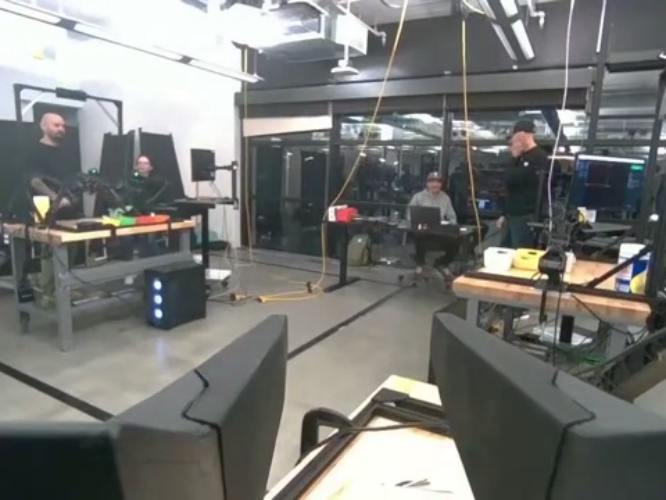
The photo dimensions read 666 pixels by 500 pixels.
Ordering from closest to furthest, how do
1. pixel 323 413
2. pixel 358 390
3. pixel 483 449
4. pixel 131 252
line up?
pixel 483 449, pixel 323 413, pixel 358 390, pixel 131 252

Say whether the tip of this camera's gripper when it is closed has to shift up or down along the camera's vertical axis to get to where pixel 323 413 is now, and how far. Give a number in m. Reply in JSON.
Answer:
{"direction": "down", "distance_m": 0.277}

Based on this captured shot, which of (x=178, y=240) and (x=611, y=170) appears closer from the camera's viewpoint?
(x=611, y=170)

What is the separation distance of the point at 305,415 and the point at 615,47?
16.581ft

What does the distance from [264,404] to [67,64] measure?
5.472 meters

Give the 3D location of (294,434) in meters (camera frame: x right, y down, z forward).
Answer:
(-0.196, 0.939, 2.273)

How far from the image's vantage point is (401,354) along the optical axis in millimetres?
3257

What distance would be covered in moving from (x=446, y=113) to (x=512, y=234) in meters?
1.864

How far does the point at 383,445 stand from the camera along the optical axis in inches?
30.95

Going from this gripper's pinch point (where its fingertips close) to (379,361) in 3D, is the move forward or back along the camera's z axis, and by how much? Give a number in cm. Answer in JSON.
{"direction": "forward", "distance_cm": 301.1}

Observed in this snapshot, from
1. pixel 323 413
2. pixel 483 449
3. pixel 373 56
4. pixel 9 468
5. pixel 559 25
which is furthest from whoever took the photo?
pixel 373 56

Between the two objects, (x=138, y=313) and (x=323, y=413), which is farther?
(x=138, y=313)

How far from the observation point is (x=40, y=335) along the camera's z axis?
11.089ft

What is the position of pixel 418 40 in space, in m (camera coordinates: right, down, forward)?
(0.929, -2.279, 4.925)

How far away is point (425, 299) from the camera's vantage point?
462.4cm

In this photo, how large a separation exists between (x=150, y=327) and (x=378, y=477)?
3.363 m

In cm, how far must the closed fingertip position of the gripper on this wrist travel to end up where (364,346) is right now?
337.0

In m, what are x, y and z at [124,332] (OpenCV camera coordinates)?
(-1.654, 0.655, 3.502)

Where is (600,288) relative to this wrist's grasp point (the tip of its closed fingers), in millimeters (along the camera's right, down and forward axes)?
(1192, 152, 1915)

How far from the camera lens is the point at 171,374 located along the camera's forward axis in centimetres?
284.7

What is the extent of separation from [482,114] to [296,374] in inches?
134.79

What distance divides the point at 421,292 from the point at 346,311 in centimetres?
109.9

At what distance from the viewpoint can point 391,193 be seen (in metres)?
5.262

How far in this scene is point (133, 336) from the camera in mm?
3416

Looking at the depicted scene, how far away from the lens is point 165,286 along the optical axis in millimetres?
3585

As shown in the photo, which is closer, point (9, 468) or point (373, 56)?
point (9, 468)

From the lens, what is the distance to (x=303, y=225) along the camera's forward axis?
5758 mm
